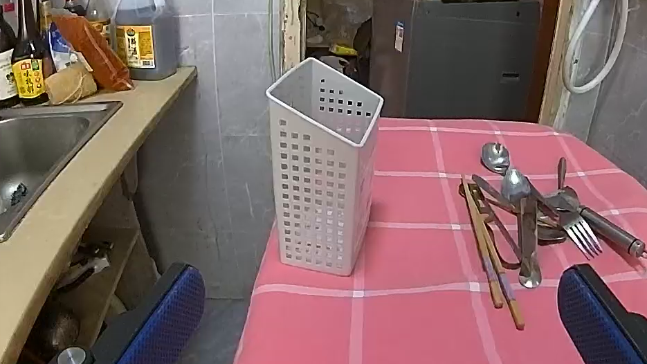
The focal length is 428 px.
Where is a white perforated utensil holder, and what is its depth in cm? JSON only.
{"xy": [323, 166], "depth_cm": 33.0}
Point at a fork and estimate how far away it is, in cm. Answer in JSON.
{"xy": [582, 235], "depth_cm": 42.4}
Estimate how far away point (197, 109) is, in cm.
95.9
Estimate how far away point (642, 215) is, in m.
0.461
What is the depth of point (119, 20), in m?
0.765
